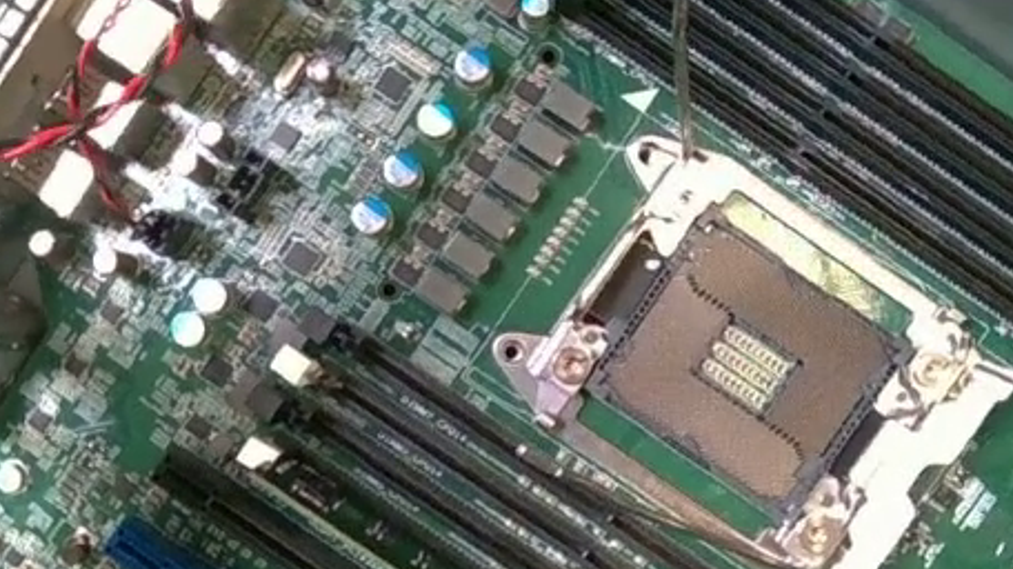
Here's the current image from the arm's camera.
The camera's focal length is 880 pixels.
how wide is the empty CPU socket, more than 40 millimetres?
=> yes
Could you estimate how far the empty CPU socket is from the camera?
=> 208 millimetres from the camera.
